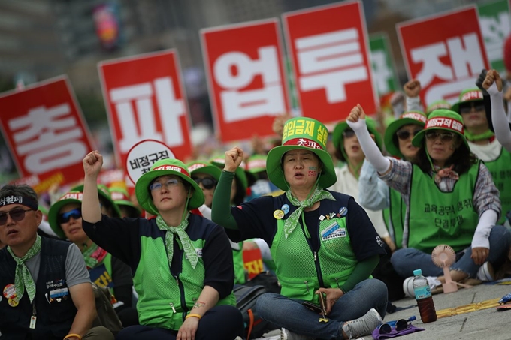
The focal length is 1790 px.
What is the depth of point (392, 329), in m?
11.88
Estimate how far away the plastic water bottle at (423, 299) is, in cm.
1244.5
